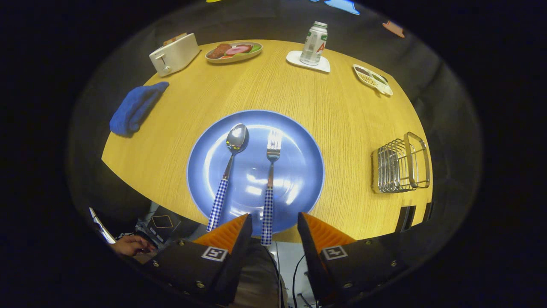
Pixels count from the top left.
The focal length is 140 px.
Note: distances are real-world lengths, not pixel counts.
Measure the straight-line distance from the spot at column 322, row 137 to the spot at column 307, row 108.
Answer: 7.8 cm
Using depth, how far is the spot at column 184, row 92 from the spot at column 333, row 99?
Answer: 36.9 cm
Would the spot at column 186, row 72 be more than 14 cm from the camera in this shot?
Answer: yes
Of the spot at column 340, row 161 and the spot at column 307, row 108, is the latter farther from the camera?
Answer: yes
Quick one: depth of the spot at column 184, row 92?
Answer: 26.4 cm
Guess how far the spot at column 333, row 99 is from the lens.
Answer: 27.1 cm
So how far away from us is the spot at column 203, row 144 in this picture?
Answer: 19.8 cm
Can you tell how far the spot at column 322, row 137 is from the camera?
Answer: 23.7 cm
